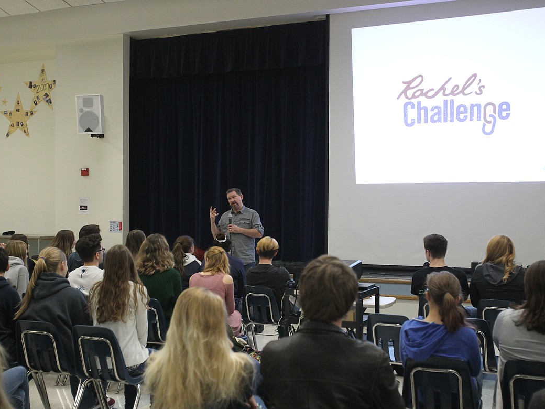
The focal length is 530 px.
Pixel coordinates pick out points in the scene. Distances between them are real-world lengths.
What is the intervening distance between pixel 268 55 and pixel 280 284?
3584 millimetres

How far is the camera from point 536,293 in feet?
7.49

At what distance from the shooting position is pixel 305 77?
678cm

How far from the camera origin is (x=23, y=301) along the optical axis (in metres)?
2.96

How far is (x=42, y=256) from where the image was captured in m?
2.95

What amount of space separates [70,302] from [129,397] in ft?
2.15

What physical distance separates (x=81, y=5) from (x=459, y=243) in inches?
222

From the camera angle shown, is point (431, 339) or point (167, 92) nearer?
point (431, 339)

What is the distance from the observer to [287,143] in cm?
689

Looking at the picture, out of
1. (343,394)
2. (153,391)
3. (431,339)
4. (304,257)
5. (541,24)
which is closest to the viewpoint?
(343,394)

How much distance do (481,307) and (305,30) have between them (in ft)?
14.2

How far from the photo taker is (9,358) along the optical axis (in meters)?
2.99

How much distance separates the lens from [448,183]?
575 centimetres

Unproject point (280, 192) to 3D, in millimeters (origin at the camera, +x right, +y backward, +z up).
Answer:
(102, -7031, 158)

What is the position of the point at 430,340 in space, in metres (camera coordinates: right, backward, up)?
(0.69, -2.30, -0.60)

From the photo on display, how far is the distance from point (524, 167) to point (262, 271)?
308 centimetres

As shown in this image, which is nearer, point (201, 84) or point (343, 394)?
point (343, 394)

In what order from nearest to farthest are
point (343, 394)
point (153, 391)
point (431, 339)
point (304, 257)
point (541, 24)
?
1. point (343, 394)
2. point (153, 391)
3. point (431, 339)
4. point (541, 24)
5. point (304, 257)

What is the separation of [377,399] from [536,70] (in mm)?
4910

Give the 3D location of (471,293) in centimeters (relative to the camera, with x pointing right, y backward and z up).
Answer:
(137, -362, -62)

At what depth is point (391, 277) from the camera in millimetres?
5861

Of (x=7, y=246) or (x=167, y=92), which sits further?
(x=167, y=92)

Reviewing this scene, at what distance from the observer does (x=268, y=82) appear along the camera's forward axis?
6997 millimetres
